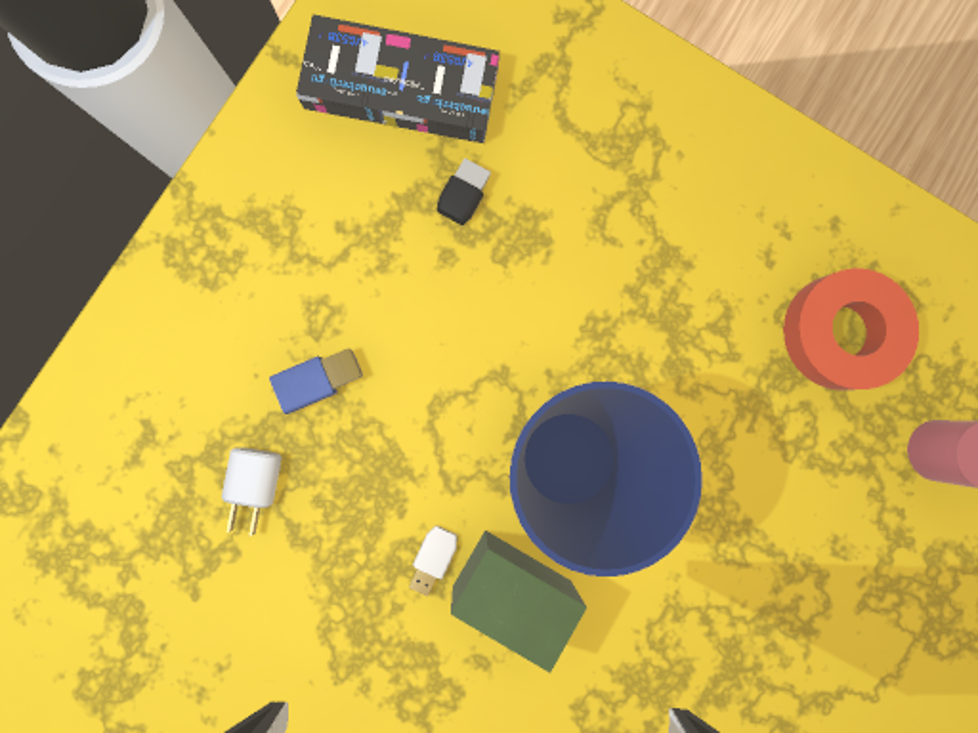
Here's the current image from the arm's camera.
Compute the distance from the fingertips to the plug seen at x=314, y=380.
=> 9.8 inches
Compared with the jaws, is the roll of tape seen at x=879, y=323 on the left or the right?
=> right
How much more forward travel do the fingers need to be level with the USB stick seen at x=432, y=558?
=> 8.7 inches
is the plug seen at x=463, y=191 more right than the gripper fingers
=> no
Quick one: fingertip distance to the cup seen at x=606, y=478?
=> 9.5 inches
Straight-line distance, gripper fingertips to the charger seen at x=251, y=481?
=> 9.7 inches
